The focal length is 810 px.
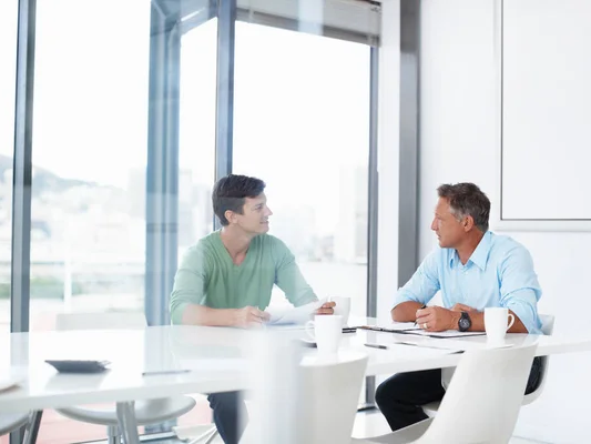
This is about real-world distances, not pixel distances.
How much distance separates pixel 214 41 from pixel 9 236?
1.29m

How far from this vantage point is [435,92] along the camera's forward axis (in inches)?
168

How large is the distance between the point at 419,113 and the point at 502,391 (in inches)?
109

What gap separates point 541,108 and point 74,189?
6.83ft

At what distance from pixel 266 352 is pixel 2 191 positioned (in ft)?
6.89

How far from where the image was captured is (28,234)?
3.19 m

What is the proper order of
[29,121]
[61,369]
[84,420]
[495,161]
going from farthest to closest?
1. [495,161]
2. [29,121]
3. [84,420]
4. [61,369]

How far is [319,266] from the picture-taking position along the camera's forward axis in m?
4.15

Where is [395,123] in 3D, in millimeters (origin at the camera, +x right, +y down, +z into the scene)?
(541, -532, 4393)

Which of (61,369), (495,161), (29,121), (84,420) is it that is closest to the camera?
(61,369)

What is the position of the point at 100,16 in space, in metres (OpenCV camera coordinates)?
(-0.80, -0.84, 3.32)

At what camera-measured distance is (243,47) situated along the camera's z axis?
12.7ft

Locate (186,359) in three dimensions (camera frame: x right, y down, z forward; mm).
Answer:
(-232, 292, 1734)

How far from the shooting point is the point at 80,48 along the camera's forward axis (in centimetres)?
327

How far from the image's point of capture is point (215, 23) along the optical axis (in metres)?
3.77

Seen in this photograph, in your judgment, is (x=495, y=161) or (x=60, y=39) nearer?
(x=60, y=39)

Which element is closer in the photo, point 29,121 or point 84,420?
point 84,420

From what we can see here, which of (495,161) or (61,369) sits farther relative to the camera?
(495,161)

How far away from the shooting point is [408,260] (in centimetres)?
429

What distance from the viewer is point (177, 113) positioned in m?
3.58

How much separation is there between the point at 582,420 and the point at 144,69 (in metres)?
2.42

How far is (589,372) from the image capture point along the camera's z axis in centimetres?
351

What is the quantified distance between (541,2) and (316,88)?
1.15 m
